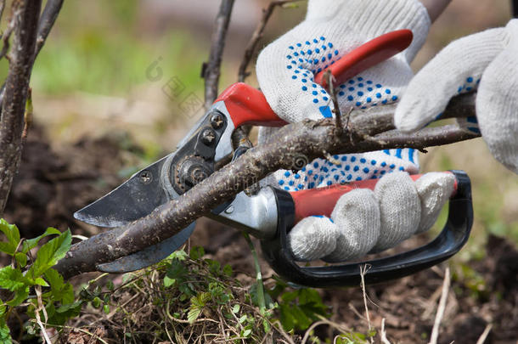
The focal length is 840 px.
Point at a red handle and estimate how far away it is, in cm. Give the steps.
Location: (341, 70)
Endpoints: (229, 113), (411, 36)
Size in the image = sqrt((411 - 229)^2 + (113 - 36)^2) = 198 px
Actual size: about 10.6 cm
Depth = focal length * actual size / size in the image = 840 * 10.6 / 198 = 45.0 cm
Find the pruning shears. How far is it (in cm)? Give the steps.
Location: (267, 200)
Endpoints: (81, 210), (468, 189)
Size in the image = sqrt((468 - 81)^2 + (210 - 189)^2) = 388 px
Actual size: about 20.0 cm
Depth = focal length * actual size / size in the image = 840 * 20.0 / 388 = 43.3 cm
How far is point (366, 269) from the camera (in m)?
0.440
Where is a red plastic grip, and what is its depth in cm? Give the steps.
Location: (329, 197)
Endpoints: (295, 205), (448, 172)
Size in the image = sqrt((448 - 295)^2 + (205 - 172)^2) = 157 px
Actual size: about 8.4 cm
Depth = focal length * actual size / size in the image = 840 * 8.4 / 157 = 44.9 cm
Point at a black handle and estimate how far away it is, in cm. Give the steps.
Location: (377, 266)
Endpoints: (270, 264), (470, 228)
Size in the image = sqrt((470 - 270)^2 + (264 - 228)^2) = 203 px
Actual size: about 11.0 cm
Depth = focal length * actual size / size in the image = 840 * 11.0 / 203 = 45.5 cm
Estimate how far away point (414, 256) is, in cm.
46.2
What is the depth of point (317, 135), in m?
0.390
